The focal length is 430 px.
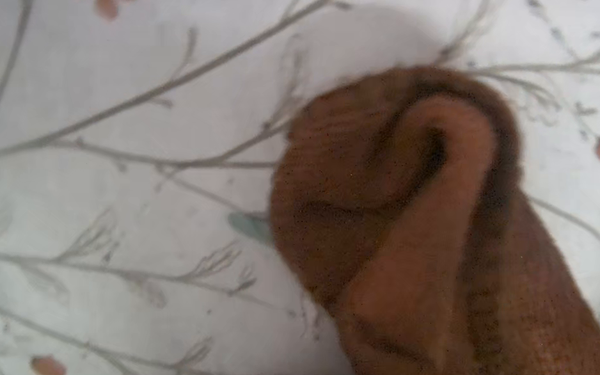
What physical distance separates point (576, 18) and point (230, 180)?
7.4cm

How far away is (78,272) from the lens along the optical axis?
10.0cm

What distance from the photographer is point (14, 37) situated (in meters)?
0.090

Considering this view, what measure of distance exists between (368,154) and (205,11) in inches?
1.59

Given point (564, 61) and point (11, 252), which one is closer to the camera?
point (564, 61)

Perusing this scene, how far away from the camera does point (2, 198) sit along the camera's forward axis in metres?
0.098

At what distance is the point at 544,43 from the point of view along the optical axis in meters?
0.076

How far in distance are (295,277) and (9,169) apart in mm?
63

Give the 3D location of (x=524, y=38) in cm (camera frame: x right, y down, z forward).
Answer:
(4.3, -2.7, 7.7)

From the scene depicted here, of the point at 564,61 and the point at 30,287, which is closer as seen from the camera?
the point at 564,61

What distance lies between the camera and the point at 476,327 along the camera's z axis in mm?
84

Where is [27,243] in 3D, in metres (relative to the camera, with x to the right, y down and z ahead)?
(-0.058, 0.011, 0.100)

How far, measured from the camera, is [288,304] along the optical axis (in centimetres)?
9.6

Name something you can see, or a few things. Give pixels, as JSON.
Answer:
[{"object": "cloth", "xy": [426, 231]}]

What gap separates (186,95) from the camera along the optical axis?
0.290 feet

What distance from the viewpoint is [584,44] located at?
7.5 cm

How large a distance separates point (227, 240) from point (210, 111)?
26mm

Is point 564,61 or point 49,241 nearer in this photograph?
point 564,61
